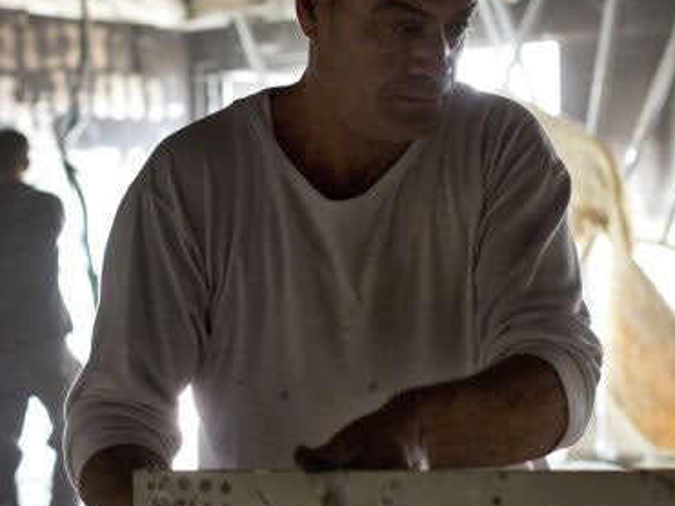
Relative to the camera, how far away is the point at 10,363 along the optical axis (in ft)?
21.1

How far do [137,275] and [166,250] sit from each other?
0.15 feet

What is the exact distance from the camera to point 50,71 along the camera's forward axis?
1010 cm

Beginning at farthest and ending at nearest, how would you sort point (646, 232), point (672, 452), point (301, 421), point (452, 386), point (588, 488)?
point (646, 232) > point (672, 452) > point (301, 421) > point (452, 386) > point (588, 488)

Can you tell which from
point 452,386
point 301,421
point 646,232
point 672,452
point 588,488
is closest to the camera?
point 588,488

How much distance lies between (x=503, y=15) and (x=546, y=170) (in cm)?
833

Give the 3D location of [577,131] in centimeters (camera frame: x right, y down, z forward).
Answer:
(120, -61, 762)

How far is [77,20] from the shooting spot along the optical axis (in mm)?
10379

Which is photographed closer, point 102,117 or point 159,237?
point 159,237

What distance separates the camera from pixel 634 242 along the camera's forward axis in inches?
306

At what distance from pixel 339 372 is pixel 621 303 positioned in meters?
6.17

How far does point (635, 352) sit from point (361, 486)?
667 centimetres

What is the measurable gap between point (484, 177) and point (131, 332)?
0.45 meters

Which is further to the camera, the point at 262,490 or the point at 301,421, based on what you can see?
the point at 301,421

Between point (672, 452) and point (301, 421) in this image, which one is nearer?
point (301, 421)

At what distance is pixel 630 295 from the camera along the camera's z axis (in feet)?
25.4

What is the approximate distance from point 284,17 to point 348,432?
9.67m

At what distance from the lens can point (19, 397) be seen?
21.3 ft

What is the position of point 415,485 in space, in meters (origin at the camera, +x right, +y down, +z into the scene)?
(0.06, 0.19, 1.24)

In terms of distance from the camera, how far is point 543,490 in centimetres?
120

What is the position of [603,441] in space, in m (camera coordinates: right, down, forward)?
(1.40, 0.99, 8.06)

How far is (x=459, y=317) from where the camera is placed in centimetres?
177

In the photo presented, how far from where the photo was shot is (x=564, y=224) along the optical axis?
173cm
